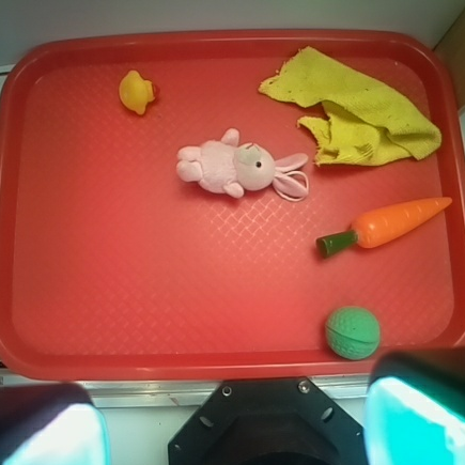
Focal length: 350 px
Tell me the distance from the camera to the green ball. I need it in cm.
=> About 26.6 cm.
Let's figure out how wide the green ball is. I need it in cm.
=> About 4.1 cm.
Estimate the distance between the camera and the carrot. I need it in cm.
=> About 28.8 cm.
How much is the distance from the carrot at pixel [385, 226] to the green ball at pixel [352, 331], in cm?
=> About 9.2 cm.
